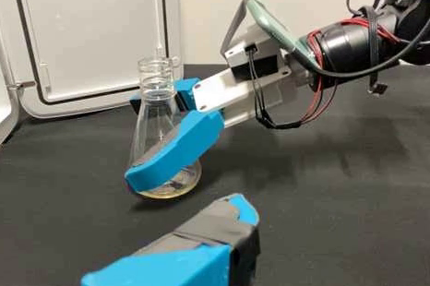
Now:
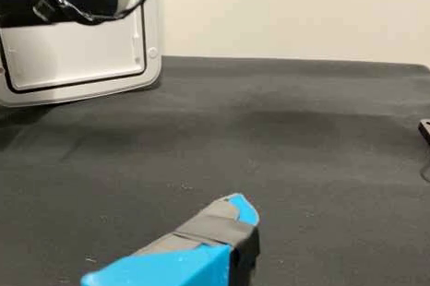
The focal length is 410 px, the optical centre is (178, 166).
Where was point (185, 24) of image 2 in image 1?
[206, 33]
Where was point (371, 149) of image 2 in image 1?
[395, 152]
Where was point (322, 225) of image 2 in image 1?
[348, 227]
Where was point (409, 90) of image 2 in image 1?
out of view
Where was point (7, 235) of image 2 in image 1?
[47, 238]
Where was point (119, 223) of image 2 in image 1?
[150, 226]
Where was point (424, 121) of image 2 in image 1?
out of view
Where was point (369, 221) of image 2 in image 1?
[395, 223]
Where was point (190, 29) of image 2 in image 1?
[211, 38]
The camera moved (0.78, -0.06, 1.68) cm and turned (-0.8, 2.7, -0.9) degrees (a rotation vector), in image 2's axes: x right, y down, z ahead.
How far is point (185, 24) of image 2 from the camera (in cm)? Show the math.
In image 1: (206, 33)
Lens distortion: small
With the camera's turn undone = (206, 33) rotated by (0.8, -2.7, 0.9) degrees = (189, 27)
Disparity in x = 189 - 185 = 4 px, too small to triangulate
Depth by eye ≈ 82.7 cm
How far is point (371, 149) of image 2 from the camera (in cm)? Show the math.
In image 1: (395, 152)
Lens distortion: small
With the camera's turn undone = (395, 152) rotated by (0.8, -2.7, 0.9) degrees = (371, 150)
Disparity in y = 150 - 149 = 1 px, too small to triangulate
Depth by eye ≈ 48.6 cm
